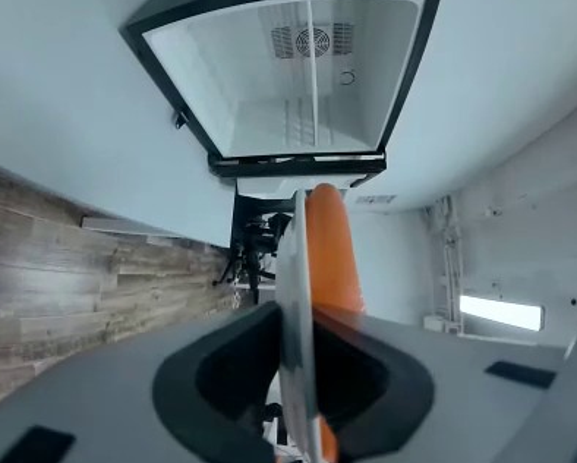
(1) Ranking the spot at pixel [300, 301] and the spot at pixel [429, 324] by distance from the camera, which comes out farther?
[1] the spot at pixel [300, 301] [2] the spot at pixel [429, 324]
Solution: 2
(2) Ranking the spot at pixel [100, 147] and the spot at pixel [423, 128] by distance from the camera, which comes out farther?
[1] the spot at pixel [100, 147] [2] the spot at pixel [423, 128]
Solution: 2
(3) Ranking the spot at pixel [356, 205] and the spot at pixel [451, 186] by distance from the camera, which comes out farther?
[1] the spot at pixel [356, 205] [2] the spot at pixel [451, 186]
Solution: 1
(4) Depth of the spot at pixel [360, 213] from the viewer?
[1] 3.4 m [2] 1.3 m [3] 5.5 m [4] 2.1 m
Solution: 1
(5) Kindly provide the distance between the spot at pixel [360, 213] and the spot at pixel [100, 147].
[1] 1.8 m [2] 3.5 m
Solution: 2
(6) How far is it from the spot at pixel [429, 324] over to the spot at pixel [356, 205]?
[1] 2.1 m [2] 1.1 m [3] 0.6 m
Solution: 1
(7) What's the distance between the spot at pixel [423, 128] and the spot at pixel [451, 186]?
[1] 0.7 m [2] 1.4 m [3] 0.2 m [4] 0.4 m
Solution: 2
